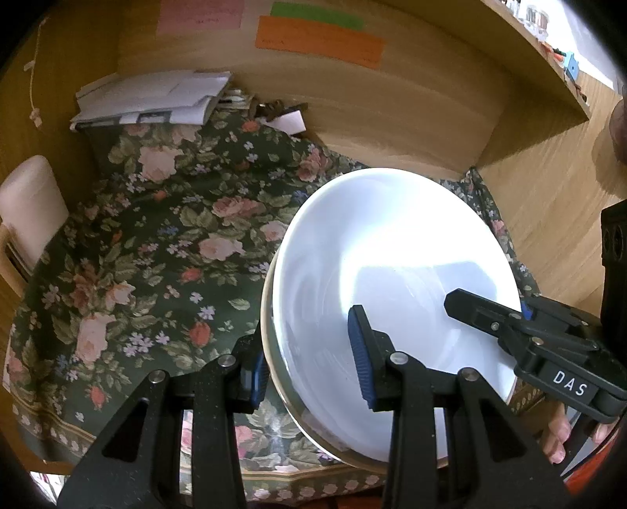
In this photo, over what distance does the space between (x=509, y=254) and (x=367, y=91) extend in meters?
0.396

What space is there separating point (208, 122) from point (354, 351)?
289 millimetres

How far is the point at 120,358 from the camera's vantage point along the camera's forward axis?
5.45 inches

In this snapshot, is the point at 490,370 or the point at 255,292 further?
the point at 255,292

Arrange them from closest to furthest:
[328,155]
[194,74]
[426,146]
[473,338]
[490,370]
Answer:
[490,370] < [473,338] < [194,74] < [328,155] < [426,146]

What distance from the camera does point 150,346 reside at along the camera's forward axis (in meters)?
0.156

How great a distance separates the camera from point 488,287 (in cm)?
12.6

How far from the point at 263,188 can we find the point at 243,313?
197mm

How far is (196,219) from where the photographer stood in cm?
26.8

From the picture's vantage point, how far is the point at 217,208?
0.933 feet

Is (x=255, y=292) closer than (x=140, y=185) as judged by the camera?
Yes

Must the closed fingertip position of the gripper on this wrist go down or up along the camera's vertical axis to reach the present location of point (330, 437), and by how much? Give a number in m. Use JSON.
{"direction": "down", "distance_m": 0.026}

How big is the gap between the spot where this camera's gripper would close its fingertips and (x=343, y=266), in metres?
0.033

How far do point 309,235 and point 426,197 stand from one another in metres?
0.082

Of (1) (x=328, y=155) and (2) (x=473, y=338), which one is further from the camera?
(1) (x=328, y=155)

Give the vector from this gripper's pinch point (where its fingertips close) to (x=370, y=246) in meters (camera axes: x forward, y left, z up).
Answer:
(0.015, -0.035, 0.039)

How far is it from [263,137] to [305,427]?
315 millimetres

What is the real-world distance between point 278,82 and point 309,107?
0.072 meters

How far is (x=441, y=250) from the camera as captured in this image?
147 mm

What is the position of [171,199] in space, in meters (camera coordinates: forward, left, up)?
(0.278, 0.191, 0.071)

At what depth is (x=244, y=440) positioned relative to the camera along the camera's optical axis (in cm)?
13.3

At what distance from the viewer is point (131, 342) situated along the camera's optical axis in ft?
0.495

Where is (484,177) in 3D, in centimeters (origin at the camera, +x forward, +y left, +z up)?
(43.3, -39.8, 17.5)

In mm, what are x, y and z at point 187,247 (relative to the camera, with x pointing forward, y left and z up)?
(239, 138, 5)

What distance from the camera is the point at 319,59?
0.975 ft

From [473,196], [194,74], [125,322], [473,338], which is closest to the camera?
[473,338]

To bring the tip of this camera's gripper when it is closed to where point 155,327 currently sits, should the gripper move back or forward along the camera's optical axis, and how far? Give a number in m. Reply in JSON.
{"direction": "forward", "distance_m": 0.039}
